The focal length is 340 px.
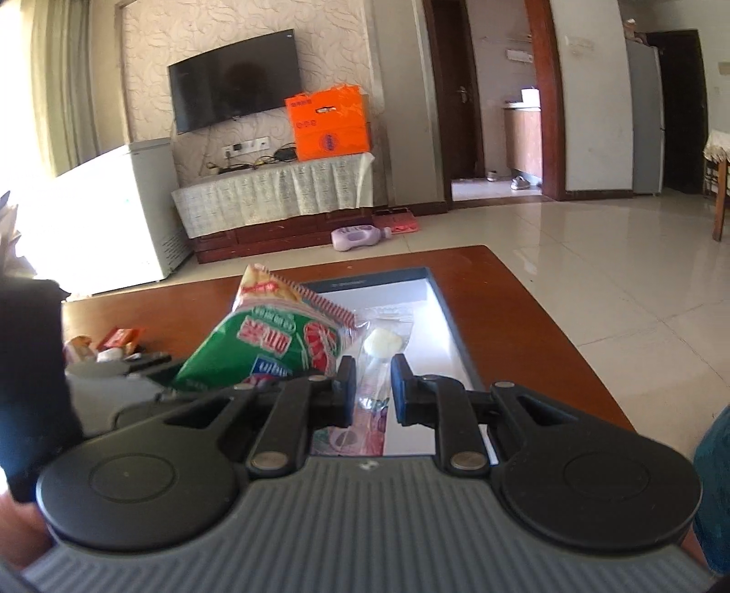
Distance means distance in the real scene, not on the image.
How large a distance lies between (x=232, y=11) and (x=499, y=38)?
8.755ft

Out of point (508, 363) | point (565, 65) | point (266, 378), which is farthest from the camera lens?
point (565, 65)

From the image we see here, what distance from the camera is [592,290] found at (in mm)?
1165

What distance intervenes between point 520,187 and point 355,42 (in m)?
1.914

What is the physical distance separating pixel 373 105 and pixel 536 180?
1.783 metres

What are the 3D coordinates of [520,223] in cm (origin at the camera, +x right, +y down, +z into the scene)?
(93.8, -36.0, 196.5)

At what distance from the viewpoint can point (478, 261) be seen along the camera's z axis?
0.470 m

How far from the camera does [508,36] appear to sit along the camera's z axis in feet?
8.828

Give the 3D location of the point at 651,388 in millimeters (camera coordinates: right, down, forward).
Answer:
(787, 304, 669)

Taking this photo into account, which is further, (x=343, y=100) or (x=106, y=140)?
(x=106, y=140)

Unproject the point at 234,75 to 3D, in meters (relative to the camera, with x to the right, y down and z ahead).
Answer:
(-0.905, -1.350, 1.787)

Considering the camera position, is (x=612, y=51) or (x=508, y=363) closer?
(x=508, y=363)

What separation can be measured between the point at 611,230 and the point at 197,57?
9.629ft

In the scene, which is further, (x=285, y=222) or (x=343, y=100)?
(x=285, y=222)

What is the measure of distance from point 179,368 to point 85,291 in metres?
2.507

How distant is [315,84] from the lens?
6.349 feet

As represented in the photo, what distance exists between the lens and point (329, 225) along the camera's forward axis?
195.4 centimetres

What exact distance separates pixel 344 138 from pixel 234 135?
0.890 meters

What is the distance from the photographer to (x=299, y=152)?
177.5 cm

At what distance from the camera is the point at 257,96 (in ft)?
6.141

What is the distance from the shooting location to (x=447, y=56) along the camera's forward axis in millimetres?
2880

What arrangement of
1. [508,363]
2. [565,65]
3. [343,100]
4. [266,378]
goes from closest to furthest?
[266,378] → [508,363] → [343,100] → [565,65]

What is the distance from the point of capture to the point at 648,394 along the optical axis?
0.655 metres
